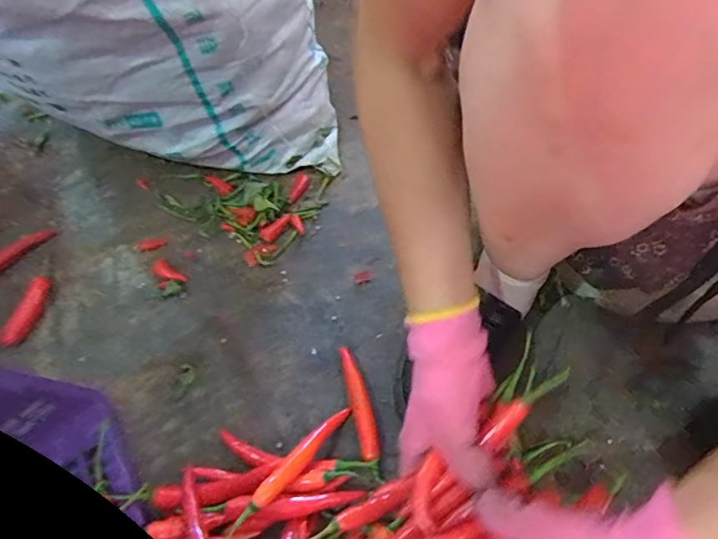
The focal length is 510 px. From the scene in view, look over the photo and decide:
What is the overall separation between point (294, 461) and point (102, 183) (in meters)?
0.458

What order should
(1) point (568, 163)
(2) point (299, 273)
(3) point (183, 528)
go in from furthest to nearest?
(2) point (299, 273) → (3) point (183, 528) → (1) point (568, 163)

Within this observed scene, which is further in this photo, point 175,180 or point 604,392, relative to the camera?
point 175,180

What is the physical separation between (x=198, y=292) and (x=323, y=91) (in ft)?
1.042

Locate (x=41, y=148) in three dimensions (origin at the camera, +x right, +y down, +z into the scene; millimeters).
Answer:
(-431, -167, 762)

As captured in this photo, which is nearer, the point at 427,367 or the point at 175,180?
the point at 427,367

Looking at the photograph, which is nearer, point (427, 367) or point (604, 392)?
point (427, 367)

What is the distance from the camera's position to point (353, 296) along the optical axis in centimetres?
58.0

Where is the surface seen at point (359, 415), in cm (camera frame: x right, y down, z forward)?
(0.3, 14.4, 50.6)

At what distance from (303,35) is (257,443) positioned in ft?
1.587

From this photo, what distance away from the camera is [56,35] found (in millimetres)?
507

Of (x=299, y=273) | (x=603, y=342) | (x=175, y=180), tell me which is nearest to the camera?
(x=603, y=342)

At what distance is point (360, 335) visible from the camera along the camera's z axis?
556mm

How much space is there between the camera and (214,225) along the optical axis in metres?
0.650

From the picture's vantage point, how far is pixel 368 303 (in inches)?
22.57

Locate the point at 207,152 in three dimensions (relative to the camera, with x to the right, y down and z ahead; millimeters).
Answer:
(-183, -145, 655)

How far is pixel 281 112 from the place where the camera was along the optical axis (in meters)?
0.650

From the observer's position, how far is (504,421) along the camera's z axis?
1.227ft

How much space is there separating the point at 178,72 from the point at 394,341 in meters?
0.366

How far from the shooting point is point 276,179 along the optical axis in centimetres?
67.6

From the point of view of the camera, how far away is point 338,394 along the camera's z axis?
0.526 m

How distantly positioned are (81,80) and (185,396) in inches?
13.40

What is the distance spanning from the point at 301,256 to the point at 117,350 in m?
0.213
